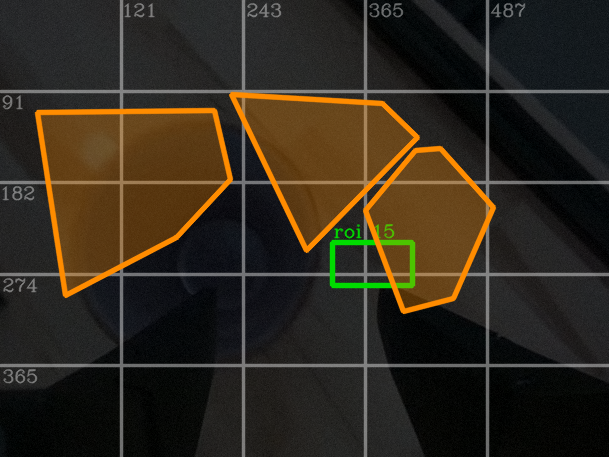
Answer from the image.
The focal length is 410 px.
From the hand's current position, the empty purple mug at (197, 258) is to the left.
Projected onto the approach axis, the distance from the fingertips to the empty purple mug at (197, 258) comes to 0.121 m.
